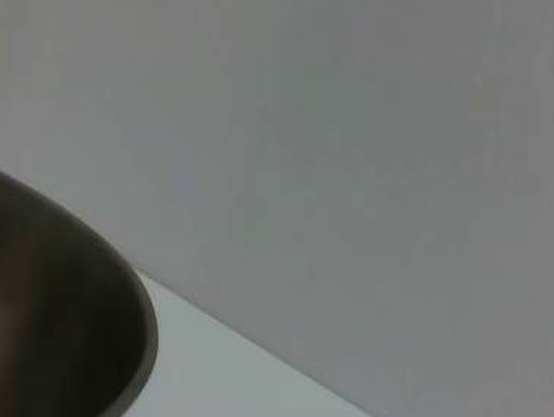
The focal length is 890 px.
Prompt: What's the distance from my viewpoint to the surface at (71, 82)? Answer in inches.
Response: 20.7 in.

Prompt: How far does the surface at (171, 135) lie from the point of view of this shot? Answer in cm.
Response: 49.1 cm.

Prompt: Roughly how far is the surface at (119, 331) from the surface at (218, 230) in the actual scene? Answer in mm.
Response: 269 mm.

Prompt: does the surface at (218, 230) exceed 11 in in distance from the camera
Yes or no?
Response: Yes.

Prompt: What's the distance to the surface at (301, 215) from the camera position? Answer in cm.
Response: 45.0 cm.

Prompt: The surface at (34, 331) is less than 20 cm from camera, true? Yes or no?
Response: No.

